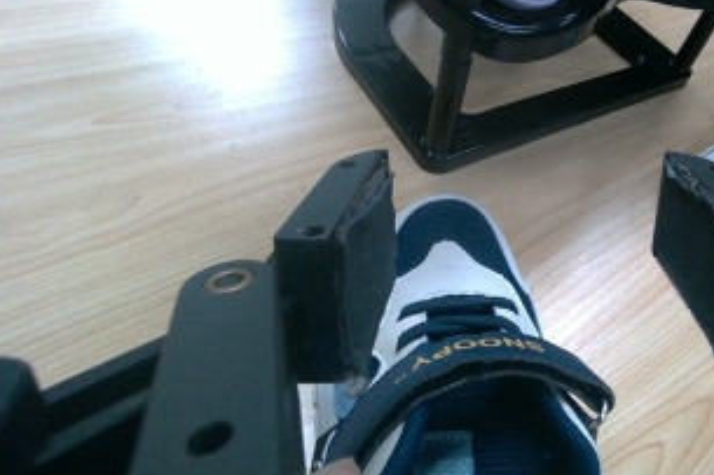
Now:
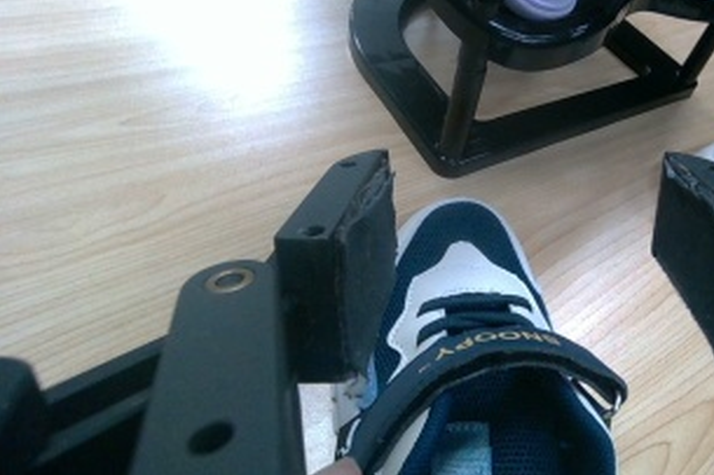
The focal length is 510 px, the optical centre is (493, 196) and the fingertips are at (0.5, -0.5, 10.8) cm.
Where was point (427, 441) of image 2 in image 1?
[401, 456]
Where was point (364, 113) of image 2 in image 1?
[348, 108]
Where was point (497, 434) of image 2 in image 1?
[480, 443]
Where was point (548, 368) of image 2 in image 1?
[531, 377]
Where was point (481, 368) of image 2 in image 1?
[459, 378]
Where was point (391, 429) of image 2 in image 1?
[364, 444]
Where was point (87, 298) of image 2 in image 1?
[58, 305]
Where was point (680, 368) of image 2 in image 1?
[673, 366]
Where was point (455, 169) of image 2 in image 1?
[442, 164]
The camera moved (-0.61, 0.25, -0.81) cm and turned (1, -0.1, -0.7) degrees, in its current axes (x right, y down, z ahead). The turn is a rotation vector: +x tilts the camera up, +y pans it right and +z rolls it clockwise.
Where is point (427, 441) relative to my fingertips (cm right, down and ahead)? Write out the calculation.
Match in image 1: (401, 456)
Lens distortion: small
With the camera's turn undone = (401, 456) rotated by (-1, 0.1, 0.7) degrees = (398, 466)
Parallax in x = 398 - 427 = -29 px
Pixels from centre = 398 - 493 = -95 px
Depth = (focal length * move right - pixels from centre * move ahead) / parallax = (510 * (-0.61) - (-95) * (-0.81)) / (-29) = (-311.1 - 76.95) / (-29) = -388.05 / (-29) = 13.4 cm
Right of the camera = (x - centre x) * depth / focal length = (427 - 493) * 13.4 / 510 = -1.7 cm
Down from the camera = (y - centre y) * depth / focal length = (441 - 196) * 13.4 / 510 = 6.4 cm
From the fingertips = (right, down, depth) - fingertips = (-1.7, 6.4, 13.4) - (0.5, -0.5, 10.8) = (-2.2, 6.9, 2.6) cm
Would closing now pinch that exact spot? no
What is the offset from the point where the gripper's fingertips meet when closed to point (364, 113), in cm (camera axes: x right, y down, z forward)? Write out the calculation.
Match in image 1: (348, 108)
Lens distortion: small, but the point shifts too little to triangulate reliably
Estimated depth ~ 33.5 cm
Right of the camera = (x - centre x) * depth / focal length = (364 - 493) * 33.5 / 510 = -8.5 cm
Down from the camera = (y - centre y) * depth / focal length = (113 - 196) * 33.5 / 510 = -5.5 cm
From the fingertips = (right, down, depth) - fingertips = (-8.5, -5.5, 33.5) - (0.5, -0.5, 10.8) = (-9.0, -5.0, 22.7) cm
Would closing now pinch that exact spot? no
